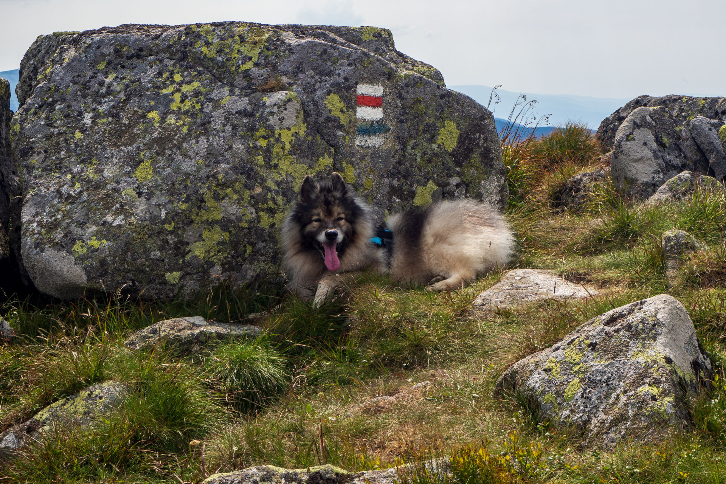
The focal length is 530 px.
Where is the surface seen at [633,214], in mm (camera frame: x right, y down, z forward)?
(2863, -294, 5641)

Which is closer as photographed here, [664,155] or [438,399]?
[438,399]

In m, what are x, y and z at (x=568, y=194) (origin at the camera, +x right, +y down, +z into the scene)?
(2.85, -0.66, 7.39)

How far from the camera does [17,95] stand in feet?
20.9

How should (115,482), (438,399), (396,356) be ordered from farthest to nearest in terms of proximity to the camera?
1. (396,356)
2. (438,399)
3. (115,482)

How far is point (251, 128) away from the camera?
5637mm

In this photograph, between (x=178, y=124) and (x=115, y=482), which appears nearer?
(x=115, y=482)

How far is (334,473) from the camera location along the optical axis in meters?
2.46

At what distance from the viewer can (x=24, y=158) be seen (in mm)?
5336

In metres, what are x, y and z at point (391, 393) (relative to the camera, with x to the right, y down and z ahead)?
(0.20, 1.06, 3.72)

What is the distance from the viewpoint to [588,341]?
3.13 metres

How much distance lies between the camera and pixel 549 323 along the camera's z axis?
146 inches

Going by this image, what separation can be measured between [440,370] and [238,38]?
4.44 metres

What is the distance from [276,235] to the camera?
5.52 meters

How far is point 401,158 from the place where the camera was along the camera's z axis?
6141 mm

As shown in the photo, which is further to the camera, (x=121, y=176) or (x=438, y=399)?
(x=121, y=176)

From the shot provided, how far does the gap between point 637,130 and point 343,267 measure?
4466mm

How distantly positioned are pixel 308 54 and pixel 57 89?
2.70 metres

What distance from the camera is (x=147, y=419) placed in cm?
314

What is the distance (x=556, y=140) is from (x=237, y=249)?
651cm

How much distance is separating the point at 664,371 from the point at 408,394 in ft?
5.05

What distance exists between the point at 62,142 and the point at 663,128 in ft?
23.9

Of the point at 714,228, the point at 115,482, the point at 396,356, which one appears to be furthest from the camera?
the point at 714,228
